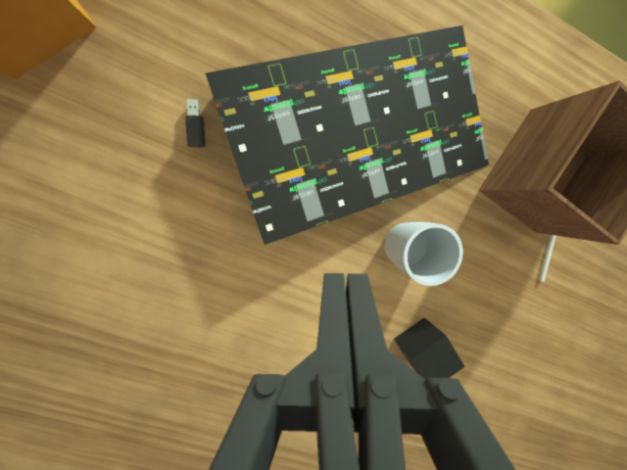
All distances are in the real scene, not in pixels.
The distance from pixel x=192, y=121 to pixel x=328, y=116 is 0.103 m.
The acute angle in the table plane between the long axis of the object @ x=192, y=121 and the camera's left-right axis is 90 deg.
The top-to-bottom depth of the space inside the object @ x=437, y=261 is 0.042 m.
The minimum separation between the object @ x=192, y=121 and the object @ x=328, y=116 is 0.014 m.
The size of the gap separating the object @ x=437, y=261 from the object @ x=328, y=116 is 0.024 m.
